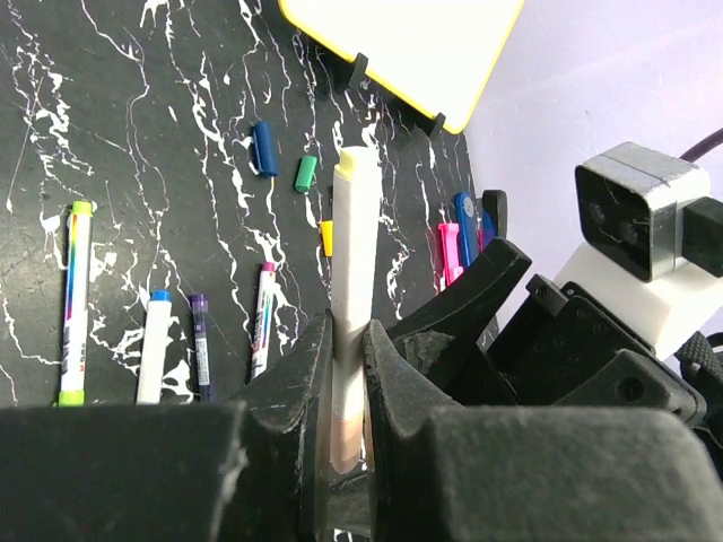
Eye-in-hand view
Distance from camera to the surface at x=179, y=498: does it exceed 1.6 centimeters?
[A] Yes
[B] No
A
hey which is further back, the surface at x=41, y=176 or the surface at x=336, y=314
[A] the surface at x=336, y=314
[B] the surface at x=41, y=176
B
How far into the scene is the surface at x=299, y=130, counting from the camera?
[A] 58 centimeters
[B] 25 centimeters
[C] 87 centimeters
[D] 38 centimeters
D
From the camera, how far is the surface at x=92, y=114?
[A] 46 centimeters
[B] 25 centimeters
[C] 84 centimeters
B
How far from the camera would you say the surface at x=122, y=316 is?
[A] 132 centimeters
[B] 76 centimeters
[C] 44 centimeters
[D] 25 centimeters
D
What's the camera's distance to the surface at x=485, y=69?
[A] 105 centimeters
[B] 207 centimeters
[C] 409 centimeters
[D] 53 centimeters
D
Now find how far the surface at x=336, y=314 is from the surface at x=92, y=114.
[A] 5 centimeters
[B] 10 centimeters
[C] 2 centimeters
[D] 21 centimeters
D
